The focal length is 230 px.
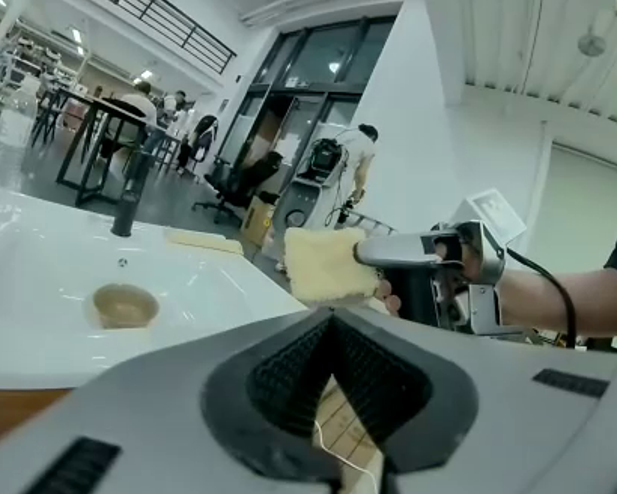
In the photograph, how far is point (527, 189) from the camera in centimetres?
159.4

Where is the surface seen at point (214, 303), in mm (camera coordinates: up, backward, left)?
(-109, -421, 175)

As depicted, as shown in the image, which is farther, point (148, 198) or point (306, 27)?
point (306, 27)

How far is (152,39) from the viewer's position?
322.9cm

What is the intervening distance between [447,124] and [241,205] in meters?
2.685

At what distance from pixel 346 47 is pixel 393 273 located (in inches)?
191.54

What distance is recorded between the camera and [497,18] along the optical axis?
2.730 feet

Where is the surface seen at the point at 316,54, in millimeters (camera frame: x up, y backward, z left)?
(3892, -3617, -91)

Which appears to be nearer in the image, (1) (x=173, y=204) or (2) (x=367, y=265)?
(2) (x=367, y=265)

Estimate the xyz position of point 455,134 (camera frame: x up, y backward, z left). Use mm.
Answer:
(1182, -1983, -1616)

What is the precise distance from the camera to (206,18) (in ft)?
11.947

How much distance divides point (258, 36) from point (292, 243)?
22.351 feet

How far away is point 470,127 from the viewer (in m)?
1.882

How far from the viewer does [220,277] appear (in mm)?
510

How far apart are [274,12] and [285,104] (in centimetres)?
274.4

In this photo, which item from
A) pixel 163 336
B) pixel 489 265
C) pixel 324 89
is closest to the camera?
pixel 489 265

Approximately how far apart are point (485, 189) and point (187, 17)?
22.498 ft

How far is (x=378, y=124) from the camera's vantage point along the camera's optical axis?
2.495 metres

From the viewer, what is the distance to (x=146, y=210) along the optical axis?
2.000 meters

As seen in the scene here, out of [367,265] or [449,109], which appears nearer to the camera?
[367,265]

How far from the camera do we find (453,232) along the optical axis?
7.91 inches

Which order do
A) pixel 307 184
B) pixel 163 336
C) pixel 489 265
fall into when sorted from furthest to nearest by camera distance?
pixel 307 184
pixel 163 336
pixel 489 265

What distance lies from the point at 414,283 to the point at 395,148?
2.634 metres
